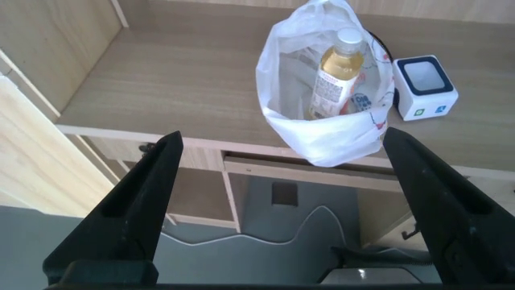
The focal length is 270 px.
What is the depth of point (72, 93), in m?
0.545
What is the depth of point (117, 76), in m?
0.580
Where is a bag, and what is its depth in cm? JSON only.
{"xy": [333, 140], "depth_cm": 40.6}
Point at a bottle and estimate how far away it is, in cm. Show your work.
Pixel: (342, 59)
Edges: (319, 68), (355, 80)
Span in pixels = √((355 - 319)² + (80 - 68)²) = 38 px
Real span ≈ 5.8 cm
Distance from the camera = focal length · real span / span in pixels = 270 · 5.8 / 38 = 41.2 cm
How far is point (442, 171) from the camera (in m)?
0.096
